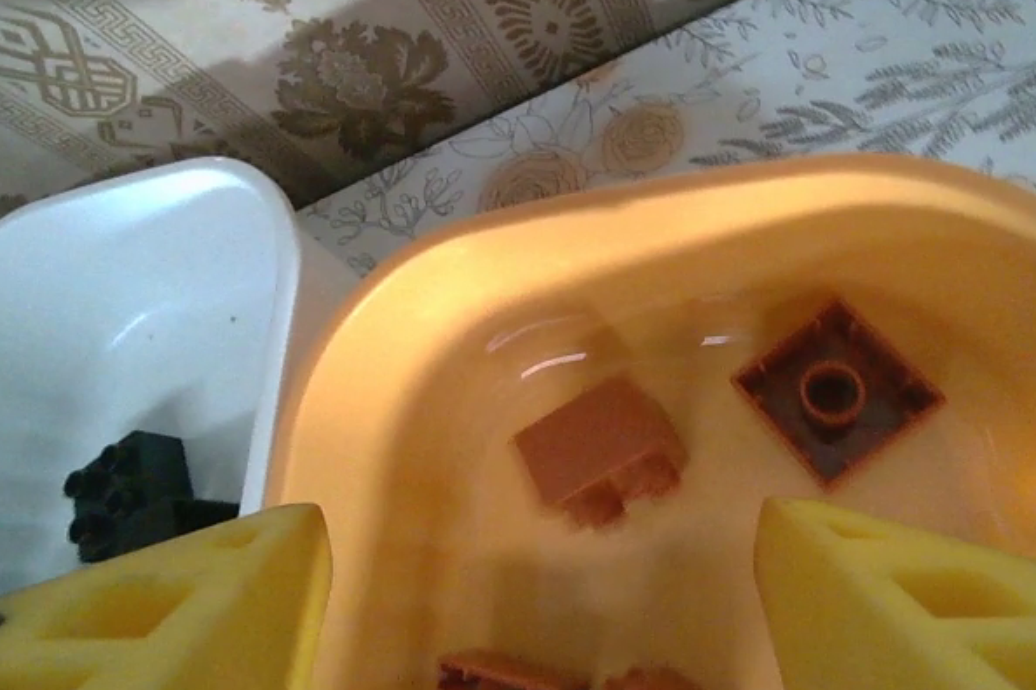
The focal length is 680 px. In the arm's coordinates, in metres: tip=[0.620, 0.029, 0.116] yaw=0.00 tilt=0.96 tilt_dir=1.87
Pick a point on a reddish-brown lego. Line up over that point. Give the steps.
Reddish-brown lego: pixel (609, 450)
Going straight down, the gripper lands at: (680, 567)
Error right in the image ≈ -0.007 m
Error up in the image ≈ 0.024 m
Image right, in the arm's axes = (cos(yaw), sin(yaw)) = (cos(0.00), sin(0.00)) = (1.000, 0.000)
Image up, in the arm's axes = (-sin(yaw), cos(yaw)) = (0.000, 1.000)
Move = error right × image right + error up × image up = -0.007 × (1.000, 0.000) + 0.024 × (0.000, 1.000) = (-0.007, 0.024) m
New position = tip + move = (0.620, 0.029) + (-0.007, 0.024) = (0.613, 0.053) m
Length of the move = √((-0.007)² + 0.024²) = 0.025 m
Already lined up (within 0.02 m)? 0.025 ≥ 0.02, so no
